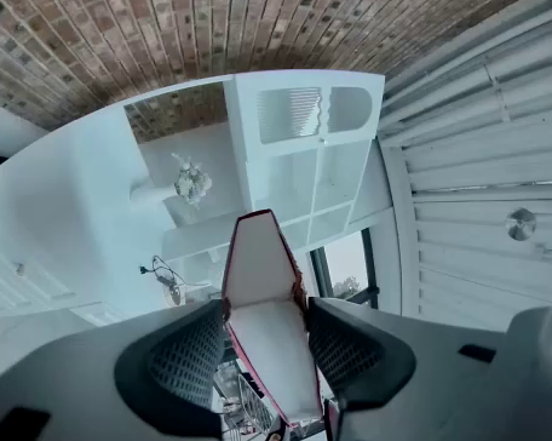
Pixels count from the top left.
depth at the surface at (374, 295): 216.5cm
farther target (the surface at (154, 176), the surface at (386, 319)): the surface at (154, 176)
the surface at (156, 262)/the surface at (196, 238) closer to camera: the surface at (156, 262)
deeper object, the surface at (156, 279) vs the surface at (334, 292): the surface at (334, 292)
